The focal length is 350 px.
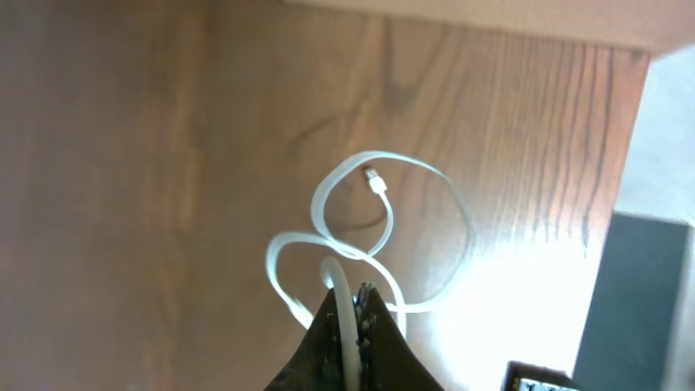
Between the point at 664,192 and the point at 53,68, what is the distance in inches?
60.27

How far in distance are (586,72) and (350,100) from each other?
243 mm

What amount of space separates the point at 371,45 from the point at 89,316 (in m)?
0.469

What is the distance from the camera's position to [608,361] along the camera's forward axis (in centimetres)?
116.4

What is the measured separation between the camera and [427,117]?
0.374m

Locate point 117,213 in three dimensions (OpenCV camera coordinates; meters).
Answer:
(-0.271, 0.023, 0.420)

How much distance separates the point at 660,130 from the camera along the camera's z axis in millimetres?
1091

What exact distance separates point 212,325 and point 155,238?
123 millimetres

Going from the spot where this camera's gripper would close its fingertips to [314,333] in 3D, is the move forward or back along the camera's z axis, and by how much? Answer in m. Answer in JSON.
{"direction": "back", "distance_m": 0.026}

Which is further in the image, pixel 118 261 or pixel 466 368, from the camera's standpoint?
pixel 118 261

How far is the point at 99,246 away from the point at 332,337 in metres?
0.462

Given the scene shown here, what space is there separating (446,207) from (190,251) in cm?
29.8

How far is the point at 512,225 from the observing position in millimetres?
373

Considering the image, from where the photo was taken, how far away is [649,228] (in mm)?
1121

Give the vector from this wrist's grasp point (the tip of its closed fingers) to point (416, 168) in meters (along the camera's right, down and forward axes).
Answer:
(0.078, -0.062, 0.285)

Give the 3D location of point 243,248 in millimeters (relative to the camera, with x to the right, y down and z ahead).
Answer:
(-116, 63, 406)

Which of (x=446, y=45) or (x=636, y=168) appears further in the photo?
(x=636, y=168)

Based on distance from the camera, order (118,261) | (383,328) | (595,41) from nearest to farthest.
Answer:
(383,328), (595,41), (118,261)

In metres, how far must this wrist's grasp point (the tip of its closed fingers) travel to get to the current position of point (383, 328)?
0.026

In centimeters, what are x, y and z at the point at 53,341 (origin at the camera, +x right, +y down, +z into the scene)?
(-36.7, 18.7, 44.1)

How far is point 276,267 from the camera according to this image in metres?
0.404

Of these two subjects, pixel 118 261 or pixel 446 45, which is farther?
pixel 118 261

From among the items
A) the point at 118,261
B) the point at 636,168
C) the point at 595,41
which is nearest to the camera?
the point at 595,41

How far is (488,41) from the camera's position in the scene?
362mm

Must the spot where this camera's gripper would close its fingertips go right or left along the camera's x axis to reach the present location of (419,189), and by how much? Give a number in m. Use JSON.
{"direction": "right", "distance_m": 0.082}

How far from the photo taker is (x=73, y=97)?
416 mm

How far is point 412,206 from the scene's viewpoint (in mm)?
383
